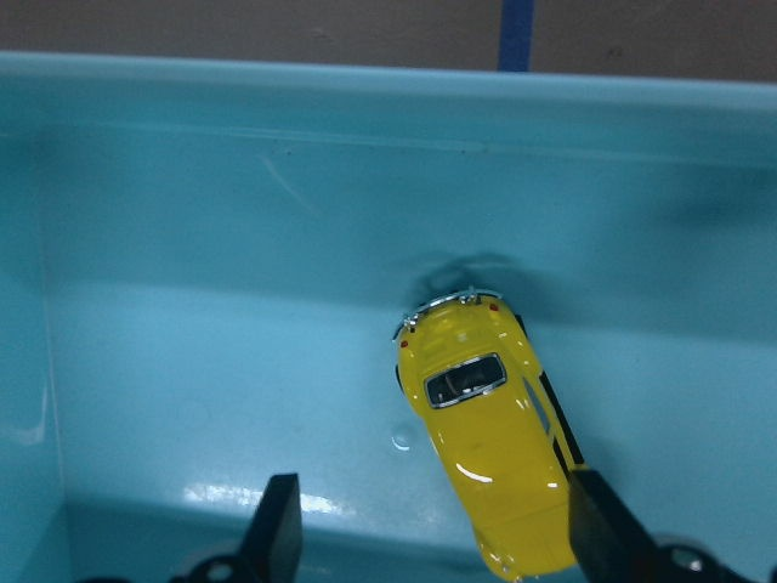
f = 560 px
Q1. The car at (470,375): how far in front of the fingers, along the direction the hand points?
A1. 0.016 meters.

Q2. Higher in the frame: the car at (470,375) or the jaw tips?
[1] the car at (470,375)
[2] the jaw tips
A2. 1

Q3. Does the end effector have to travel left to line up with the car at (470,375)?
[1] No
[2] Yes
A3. 1

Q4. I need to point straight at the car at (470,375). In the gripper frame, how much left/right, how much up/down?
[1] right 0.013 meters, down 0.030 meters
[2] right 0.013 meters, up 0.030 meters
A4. 2

